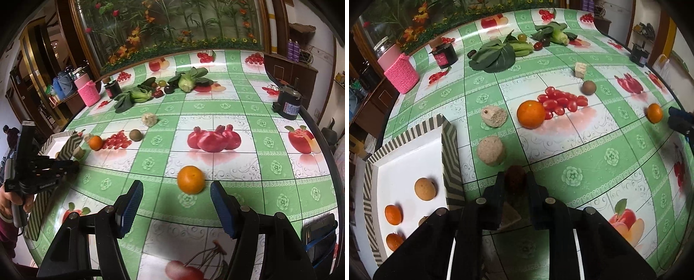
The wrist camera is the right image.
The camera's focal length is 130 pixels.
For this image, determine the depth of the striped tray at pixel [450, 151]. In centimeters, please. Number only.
13.0

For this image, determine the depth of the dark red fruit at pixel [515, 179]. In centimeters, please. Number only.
11.6

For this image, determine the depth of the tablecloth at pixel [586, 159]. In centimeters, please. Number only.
12.9

